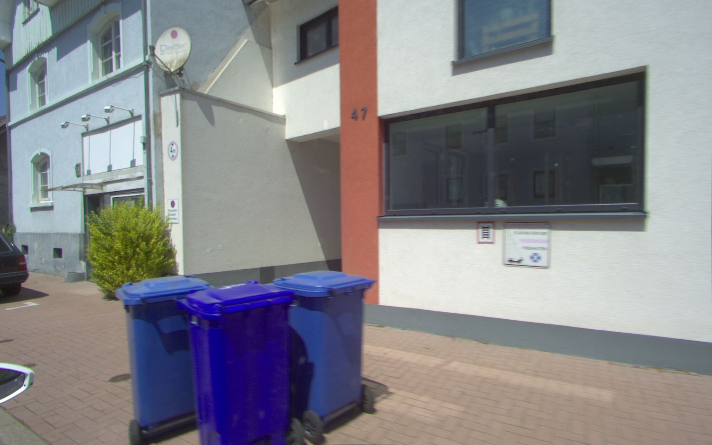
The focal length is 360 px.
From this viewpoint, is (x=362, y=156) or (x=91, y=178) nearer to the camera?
(x=362, y=156)

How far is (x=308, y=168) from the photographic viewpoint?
1063 centimetres

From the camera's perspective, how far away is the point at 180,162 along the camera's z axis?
25.6 feet

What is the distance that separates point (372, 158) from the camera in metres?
5.18

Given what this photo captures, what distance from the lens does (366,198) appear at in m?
5.24

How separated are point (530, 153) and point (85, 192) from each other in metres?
17.0

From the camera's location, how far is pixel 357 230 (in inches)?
210

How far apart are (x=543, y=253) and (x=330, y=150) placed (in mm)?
8316

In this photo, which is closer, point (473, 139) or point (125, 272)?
point (473, 139)

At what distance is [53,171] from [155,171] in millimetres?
5775

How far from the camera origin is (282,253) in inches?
391

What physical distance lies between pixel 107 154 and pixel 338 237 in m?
6.56

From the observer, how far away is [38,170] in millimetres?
12005

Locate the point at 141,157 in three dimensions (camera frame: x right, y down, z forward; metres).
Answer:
(-4.94, -1.59, 8.36)

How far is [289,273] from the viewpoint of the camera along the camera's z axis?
33.1ft

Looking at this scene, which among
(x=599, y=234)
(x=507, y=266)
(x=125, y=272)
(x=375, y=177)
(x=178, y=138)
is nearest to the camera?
(x=599, y=234)

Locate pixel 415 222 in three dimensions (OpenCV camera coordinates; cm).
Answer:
(79, -9, 488)

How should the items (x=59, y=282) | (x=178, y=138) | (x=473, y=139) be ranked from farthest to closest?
(x=59, y=282) > (x=178, y=138) > (x=473, y=139)

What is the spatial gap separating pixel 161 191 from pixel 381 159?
547 centimetres

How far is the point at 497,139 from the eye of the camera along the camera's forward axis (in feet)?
14.5

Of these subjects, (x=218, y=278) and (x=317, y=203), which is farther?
(x=317, y=203)

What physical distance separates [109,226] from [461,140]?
708cm

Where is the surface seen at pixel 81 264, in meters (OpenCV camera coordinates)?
(-7.58, 0.92, 10.04)
